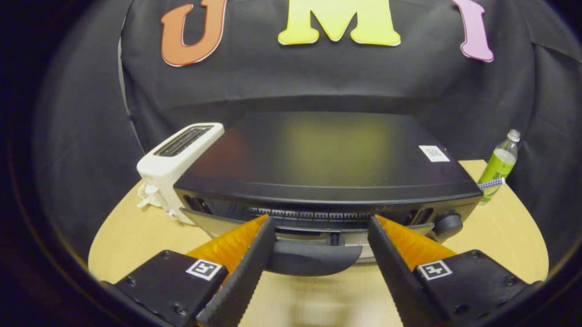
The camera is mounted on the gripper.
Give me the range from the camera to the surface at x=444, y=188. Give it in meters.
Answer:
It's 0.134 meters away.
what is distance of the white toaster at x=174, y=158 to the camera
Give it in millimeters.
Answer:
Roughly 290 millimeters from the viewpoint.
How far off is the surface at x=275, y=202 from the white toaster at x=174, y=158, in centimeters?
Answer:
Approximately 23.6 centimeters.
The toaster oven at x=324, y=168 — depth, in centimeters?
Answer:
The camera is 18.5 centimeters from the toaster oven at x=324, y=168.
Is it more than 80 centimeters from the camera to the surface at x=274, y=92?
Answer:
No
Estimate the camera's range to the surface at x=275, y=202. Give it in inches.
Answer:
Depth: 6.1 inches.
